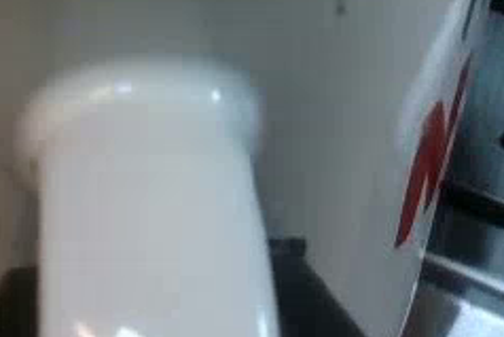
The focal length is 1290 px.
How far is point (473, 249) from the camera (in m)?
0.22
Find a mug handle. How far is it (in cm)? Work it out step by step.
Position in the image: (159, 321)
Opposite edges: (41, 313), (273, 298)
Span in the image = √((273 − 41)² + (313 − 298)²) = 232 px
Real span ≈ 1.6 cm
Distance from the camera = focal length × real span / span in the image = 1290 × 1.6 / 232 = 8.9 cm
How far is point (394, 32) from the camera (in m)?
0.12
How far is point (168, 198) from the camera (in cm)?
9.5
